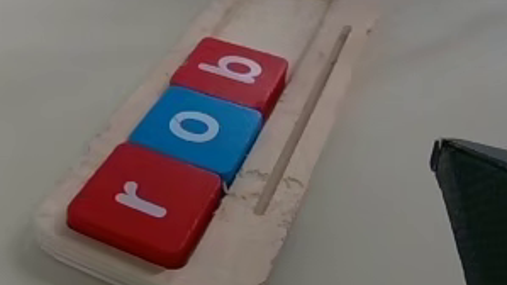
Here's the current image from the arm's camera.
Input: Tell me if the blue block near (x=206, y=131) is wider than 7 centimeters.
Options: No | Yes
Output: No
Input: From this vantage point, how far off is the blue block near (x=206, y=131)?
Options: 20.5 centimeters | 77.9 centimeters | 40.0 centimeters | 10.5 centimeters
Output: 20.5 centimeters
